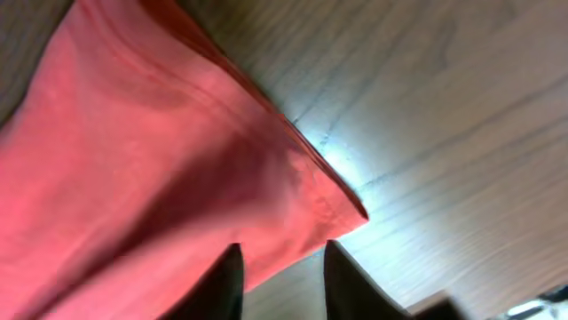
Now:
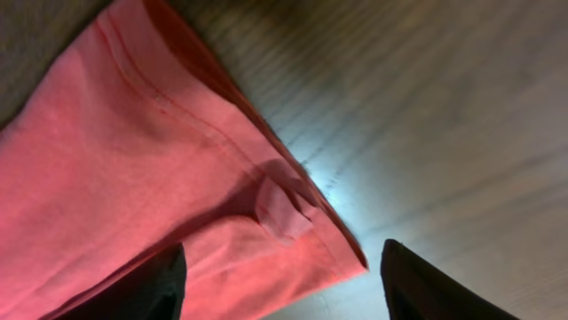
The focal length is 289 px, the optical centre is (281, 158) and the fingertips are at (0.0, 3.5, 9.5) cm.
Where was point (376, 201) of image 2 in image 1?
[372, 153]
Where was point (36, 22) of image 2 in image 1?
[28, 7]
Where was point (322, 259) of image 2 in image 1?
[323, 213]
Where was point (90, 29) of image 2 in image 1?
[75, 7]
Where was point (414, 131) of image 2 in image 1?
[403, 79]
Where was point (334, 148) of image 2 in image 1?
[324, 104]
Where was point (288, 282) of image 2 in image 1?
[295, 239]
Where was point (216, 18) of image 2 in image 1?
out of view
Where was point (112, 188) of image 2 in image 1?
[116, 158]
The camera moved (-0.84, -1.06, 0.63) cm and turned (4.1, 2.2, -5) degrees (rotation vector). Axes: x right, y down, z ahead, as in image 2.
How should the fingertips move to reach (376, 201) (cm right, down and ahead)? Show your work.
Same point in image 1: (372, 153)
Lens distortion: small
Without the rotation = (372, 153) rotated by (-4.1, -2.2, 5) degrees = (359, 181)
Shift in y = 181 − 201 = -20 px
Pixels from centre = 181 − 158 = 23 px
Depth = (focal length × move down − pixels from centre × move ahead) / shift = (289 × (-1.06) − 23 × 0.63) / (-20) = (-306.34 − 14.49) / (-20) = -320.83 / (-20) = 16.0 cm
Right of the camera = (x − centre x) × depth / focal length = (376 − 281) × 16.0 / 289 = 5.3 cm
Down from the camera = (y − centre y) × depth / focal length = (201 − 158) × 16.0 / 289 = 2.4 cm
From the fingertips = (right, down, depth) − fingertips = (5.3, 2.4, 16.0) − (0.0, 3.5, 9.5) = (5.3, -1.1, 6.5) cm
Between the fingers? no
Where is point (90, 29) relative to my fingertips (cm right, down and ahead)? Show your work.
Same point in image 1: (75, 7)
Lens distortion: small
Without the rotation = (75, 7) rotated by (-4.1, -2.2, 5) degrees = (79, 11)
Shift in y = 11 − 29 = -18 px
Pixels from centre = 11 − 158 = -147 px
Depth = (focal length × move down − pixels from centre × move ahead) / shift = (289 × (-1.06) − (-147) × 0.63) / (-18) = (-306.34 − (-92.61)) / (-18) = -213.73 / (-18) = 11.9 cm
Right of the camera = (x − centre x) × depth / focal length = (90 − 281) × 11.9 / 289 = -7.9 cm
Down from the camera = (y − centre y) × depth / focal length = (29 − 158) × 11.9 / 289 = -5.3 cm
From the fingertips = (right, down, depth) − fingertips = (-7.9, -5.3, 11.9) − (0.0, 3.5, 9.5) = (-7.9, -8.8, 2.4) cm
Between the fingers? no
